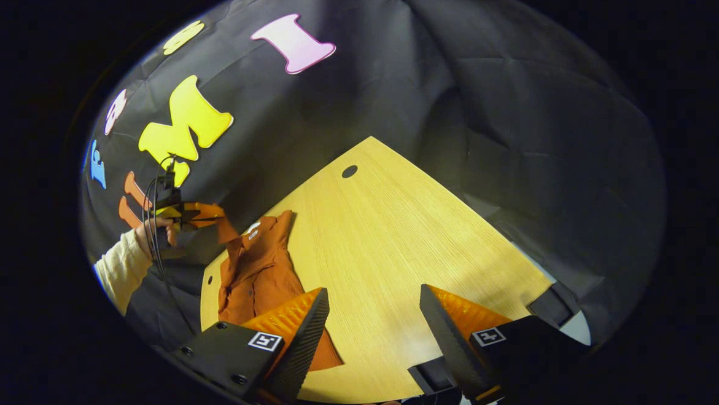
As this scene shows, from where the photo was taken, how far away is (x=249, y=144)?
53.2 centimetres

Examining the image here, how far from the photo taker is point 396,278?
291mm

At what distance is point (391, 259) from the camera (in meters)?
0.320

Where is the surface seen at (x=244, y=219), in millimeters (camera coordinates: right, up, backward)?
(-476, -77, -717)

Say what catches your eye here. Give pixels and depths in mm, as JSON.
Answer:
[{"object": "garment", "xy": [255, 276], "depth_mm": 480}]

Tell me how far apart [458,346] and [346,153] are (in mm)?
709

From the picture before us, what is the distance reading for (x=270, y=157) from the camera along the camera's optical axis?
602 mm

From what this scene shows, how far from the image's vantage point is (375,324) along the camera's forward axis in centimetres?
25.1

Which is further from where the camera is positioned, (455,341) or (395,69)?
(395,69)

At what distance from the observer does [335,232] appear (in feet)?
1.475

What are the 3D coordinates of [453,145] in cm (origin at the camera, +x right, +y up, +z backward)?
(38.3, 26.8, -71.9)

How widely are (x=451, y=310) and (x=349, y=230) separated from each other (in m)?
0.346

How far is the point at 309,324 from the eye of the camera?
0.291ft

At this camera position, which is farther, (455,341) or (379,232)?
(379,232)

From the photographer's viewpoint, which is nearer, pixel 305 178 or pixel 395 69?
pixel 395 69

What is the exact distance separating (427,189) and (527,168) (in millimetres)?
447

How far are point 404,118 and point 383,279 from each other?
596 mm

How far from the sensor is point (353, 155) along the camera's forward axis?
26.19 inches
